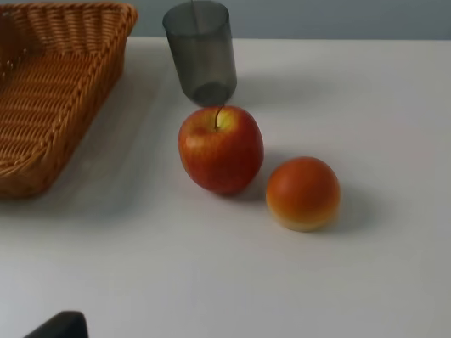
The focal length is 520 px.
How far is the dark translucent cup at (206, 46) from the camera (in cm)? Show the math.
True span ≈ 6.5 cm
Edges: (171, 51), (232, 44)
Apparent span = √((232 − 171)² + (51 − 44)²) = 61 px
Depth = focal length × true span ÷ apparent span = 520 × 6.5 ÷ 61 = 55.4 cm
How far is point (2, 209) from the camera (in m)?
0.503
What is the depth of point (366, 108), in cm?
56.9
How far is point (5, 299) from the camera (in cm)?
43.9
